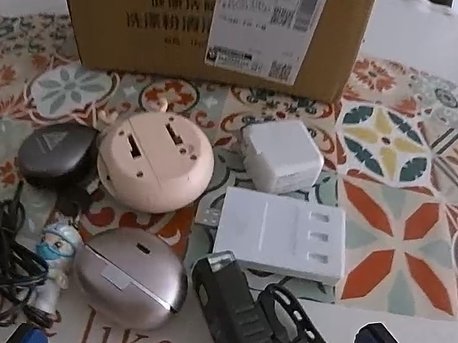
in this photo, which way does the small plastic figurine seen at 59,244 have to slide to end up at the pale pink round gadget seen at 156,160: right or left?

right

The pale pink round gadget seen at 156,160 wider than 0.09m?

nope

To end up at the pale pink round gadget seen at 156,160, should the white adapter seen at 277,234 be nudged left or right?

left

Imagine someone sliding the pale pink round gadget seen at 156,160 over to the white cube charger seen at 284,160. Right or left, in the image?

right

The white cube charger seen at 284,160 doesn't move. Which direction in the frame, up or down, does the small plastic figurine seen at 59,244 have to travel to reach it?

up

